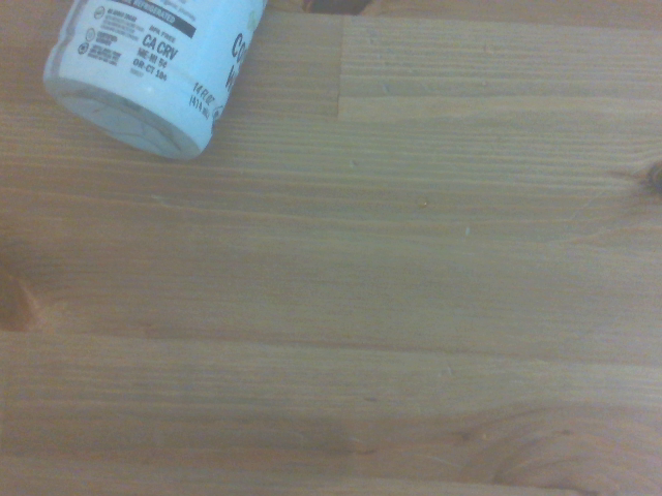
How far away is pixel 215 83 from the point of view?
0.232 m

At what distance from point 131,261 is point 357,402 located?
4.24 inches

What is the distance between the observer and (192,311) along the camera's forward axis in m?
0.254

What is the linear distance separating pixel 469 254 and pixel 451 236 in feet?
0.034

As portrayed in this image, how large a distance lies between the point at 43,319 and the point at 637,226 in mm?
243

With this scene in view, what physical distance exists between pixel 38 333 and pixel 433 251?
0.162 meters

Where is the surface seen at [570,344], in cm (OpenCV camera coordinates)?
(9.6, 3.6, 25.0)

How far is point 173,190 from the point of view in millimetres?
260

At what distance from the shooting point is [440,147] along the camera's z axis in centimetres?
26.2

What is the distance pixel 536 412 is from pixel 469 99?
0.428 feet

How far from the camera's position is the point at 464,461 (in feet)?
0.803

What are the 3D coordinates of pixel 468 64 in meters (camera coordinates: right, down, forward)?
(0.059, -0.081, 0.266)

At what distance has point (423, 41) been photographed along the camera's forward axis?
26.8 cm

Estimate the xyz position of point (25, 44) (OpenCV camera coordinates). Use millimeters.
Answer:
(-129, -90, 270)

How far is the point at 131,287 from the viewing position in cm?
25.5

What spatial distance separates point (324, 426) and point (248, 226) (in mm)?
86

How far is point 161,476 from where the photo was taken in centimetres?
24.5

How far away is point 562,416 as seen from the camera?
0.810 ft
